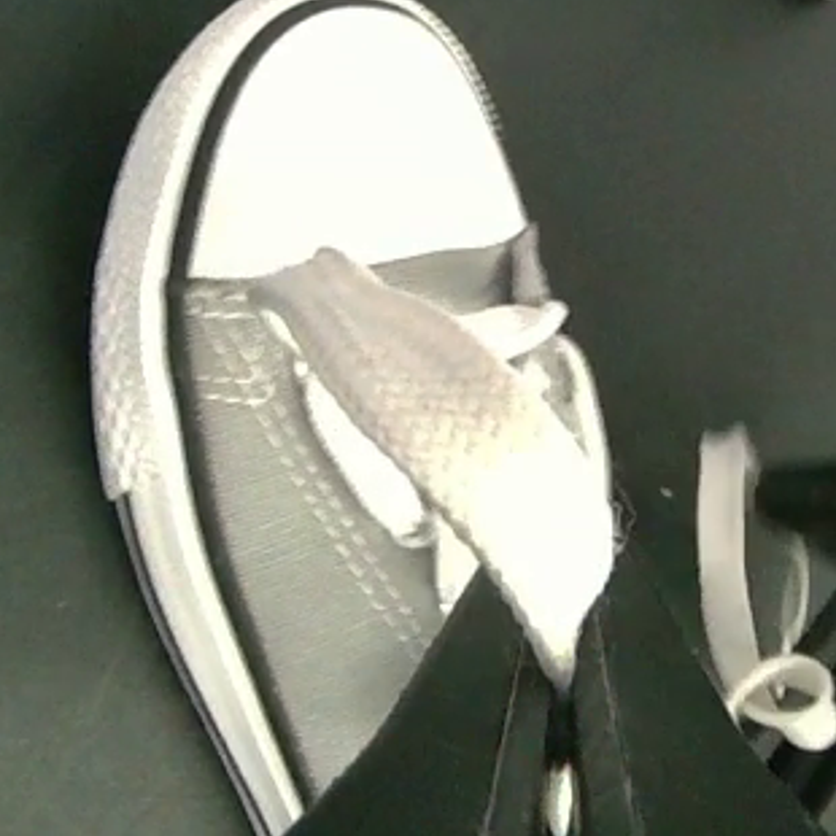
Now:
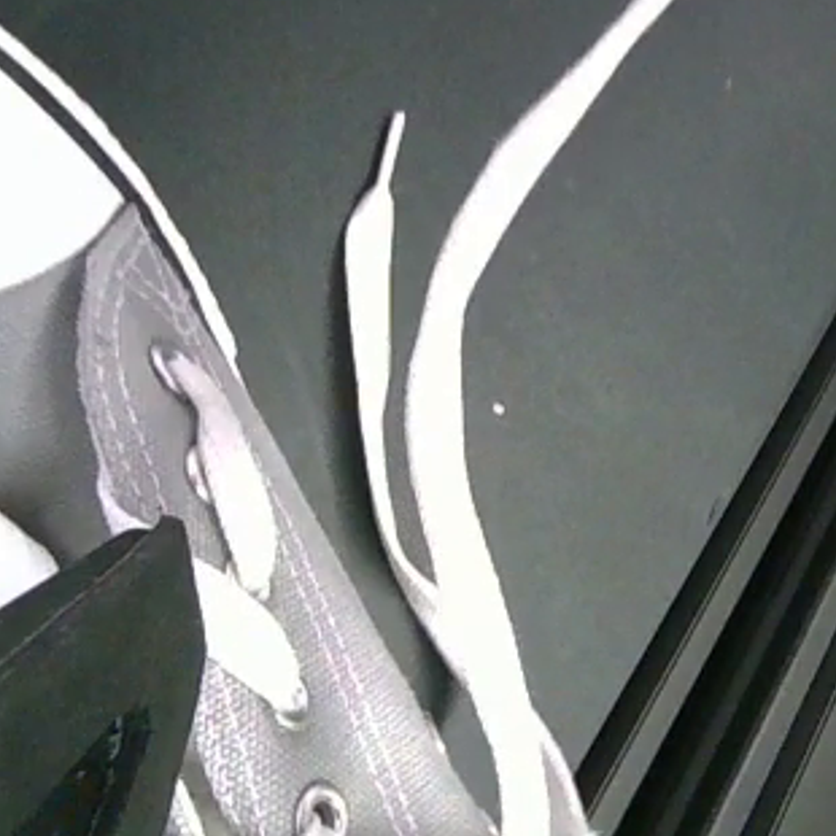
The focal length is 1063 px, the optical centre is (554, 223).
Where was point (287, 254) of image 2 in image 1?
hidden
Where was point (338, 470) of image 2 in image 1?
hidden
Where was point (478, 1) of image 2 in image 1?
[707, 177]
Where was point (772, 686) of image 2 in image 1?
[809, 821]
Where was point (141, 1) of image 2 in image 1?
[503, 97]
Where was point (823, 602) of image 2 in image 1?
out of view
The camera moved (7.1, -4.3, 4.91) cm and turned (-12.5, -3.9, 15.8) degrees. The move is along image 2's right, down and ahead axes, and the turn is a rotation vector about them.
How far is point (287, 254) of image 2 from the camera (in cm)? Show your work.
In image 1: hidden, so can't triangulate
Depth: about 21.7 cm
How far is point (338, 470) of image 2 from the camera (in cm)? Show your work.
In image 1: hidden, so can't triangulate
Depth: about 21.4 cm
